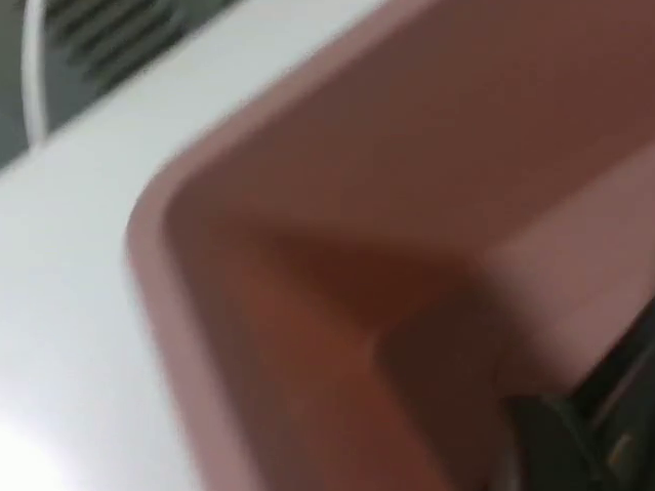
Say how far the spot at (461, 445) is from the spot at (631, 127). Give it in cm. 9.2 centimeters
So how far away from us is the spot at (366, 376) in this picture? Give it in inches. 9.9 inches
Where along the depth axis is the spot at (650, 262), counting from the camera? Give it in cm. 24.0 centimeters
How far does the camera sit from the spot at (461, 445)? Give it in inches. 9.3 inches
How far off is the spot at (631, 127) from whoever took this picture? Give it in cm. 24.7 centimeters
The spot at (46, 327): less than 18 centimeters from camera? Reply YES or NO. NO
